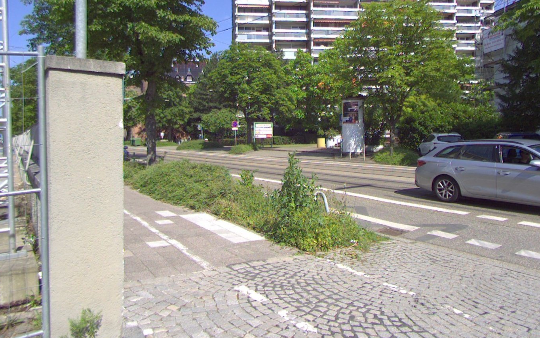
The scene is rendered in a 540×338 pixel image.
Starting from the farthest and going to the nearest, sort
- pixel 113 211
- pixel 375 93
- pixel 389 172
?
pixel 375 93 > pixel 389 172 > pixel 113 211

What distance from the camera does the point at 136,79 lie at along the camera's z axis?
542 inches

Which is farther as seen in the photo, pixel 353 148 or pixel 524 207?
pixel 353 148

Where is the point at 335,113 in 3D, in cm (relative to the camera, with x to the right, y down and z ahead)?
(558, -452, 3311)

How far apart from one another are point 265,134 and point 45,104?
1904 inches

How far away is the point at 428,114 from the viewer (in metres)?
29.3

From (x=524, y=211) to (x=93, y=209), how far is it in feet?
28.4

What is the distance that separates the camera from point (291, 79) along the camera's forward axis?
161ft

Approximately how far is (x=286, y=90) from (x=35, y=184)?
39.0 metres

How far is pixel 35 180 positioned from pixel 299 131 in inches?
2086

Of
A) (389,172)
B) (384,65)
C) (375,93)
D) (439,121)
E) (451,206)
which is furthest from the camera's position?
(375,93)

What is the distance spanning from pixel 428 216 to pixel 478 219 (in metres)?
0.86

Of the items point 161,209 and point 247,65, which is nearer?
point 161,209

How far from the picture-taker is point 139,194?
10.0 m

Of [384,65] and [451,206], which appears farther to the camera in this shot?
[384,65]

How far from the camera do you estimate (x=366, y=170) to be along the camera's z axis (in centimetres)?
1591

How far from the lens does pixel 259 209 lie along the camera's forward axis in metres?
7.68

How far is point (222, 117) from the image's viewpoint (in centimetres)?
5532

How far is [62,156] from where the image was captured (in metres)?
2.53

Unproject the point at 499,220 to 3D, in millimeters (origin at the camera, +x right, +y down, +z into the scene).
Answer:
(4217, 905, 7382)

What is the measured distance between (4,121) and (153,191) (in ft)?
20.9

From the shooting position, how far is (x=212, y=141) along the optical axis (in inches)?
1932

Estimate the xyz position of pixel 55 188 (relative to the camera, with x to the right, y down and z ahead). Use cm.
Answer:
(-141, 13, 254)
